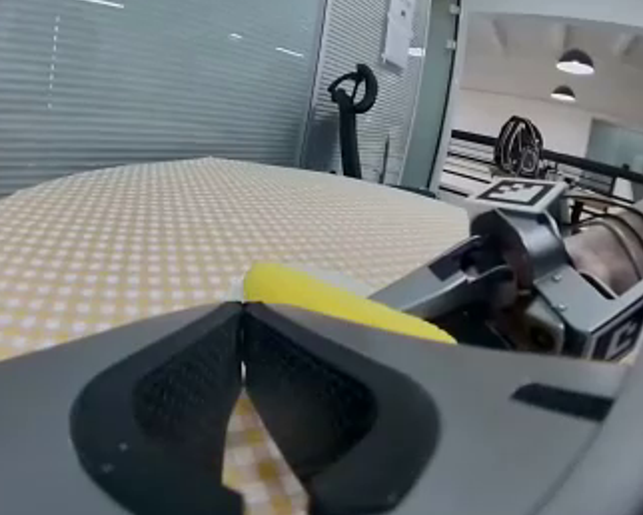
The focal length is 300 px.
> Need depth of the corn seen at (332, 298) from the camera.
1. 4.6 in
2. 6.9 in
2
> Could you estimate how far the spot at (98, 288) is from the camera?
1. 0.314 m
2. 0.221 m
2
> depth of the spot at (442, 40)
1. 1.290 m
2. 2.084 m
2
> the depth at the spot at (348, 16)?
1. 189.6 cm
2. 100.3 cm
2
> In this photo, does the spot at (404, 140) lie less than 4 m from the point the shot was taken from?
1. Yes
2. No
1
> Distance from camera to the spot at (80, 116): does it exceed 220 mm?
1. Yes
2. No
1
